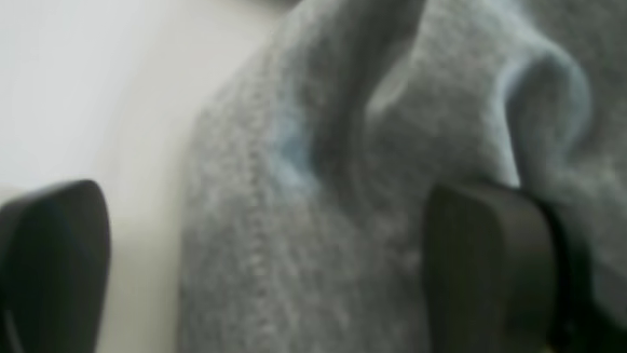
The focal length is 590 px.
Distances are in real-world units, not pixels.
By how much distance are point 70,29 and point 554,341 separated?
109 millimetres

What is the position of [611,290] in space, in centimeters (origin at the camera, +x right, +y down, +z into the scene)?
(3.9, 1.5, 7.7)

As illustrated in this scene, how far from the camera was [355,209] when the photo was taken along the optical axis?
0.105 meters

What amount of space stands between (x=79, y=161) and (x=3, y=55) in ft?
0.086

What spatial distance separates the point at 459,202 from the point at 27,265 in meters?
0.063

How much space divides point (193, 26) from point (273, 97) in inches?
1.59

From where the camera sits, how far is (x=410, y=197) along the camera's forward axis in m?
0.103

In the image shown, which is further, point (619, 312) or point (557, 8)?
point (557, 8)

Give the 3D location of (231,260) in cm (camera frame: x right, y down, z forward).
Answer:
(-1.6, 1.6, 10.9)

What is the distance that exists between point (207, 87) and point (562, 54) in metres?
0.071

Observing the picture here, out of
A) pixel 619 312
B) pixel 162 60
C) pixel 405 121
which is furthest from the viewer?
pixel 162 60

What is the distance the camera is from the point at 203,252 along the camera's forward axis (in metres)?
0.112

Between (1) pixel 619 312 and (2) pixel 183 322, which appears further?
(2) pixel 183 322

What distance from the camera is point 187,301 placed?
110 millimetres

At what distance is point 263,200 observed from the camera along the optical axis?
0.364 ft

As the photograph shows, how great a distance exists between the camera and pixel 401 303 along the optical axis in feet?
0.332

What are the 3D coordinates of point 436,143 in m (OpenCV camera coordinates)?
(0.020, -0.005, 0.101)

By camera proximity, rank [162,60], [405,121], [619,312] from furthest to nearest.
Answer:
[162,60]
[405,121]
[619,312]

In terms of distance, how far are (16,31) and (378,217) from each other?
0.270 feet

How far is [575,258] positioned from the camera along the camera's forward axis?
0.259 feet

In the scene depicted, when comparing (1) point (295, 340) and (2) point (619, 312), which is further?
(1) point (295, 340)

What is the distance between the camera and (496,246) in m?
0.079

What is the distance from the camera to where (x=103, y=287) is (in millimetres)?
106
